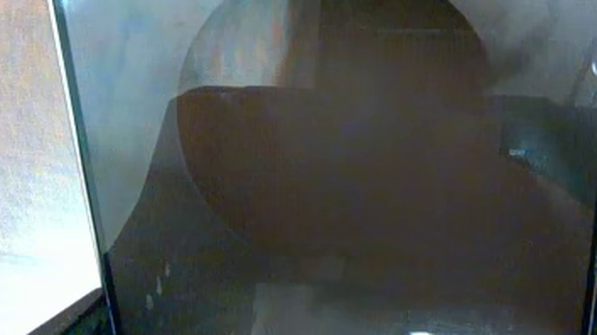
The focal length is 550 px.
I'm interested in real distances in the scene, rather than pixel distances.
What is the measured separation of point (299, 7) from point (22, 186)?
0.585 feet

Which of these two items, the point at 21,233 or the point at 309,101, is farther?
the point at 21,233

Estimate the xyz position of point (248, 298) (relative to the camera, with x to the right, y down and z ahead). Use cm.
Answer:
(-0.8, 2.1, 9.1)

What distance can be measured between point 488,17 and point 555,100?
0.051ft

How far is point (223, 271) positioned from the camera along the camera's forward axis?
90 millimetres

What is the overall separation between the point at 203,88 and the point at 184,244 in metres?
0.025

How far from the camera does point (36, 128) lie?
21.6 cm

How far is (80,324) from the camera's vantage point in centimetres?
8.8

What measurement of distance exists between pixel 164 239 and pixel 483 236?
0.161 ft

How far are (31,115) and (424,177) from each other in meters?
0.181

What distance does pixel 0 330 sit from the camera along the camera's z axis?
21.9 cm

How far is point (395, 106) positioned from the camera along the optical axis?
7.7 centimetres

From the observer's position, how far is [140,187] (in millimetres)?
86

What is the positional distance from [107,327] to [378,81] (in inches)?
2.38

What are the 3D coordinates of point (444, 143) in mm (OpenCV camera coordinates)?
(21, -3, 78)

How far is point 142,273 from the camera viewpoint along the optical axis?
0.299ft

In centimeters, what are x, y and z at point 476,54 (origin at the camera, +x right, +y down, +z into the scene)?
(2.5, -1.6, 7.3)

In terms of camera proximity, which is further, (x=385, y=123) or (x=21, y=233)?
(x=21, y=233)

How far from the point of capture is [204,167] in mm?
83

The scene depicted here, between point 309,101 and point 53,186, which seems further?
point 53,186

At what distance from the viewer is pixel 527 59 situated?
7.2cm
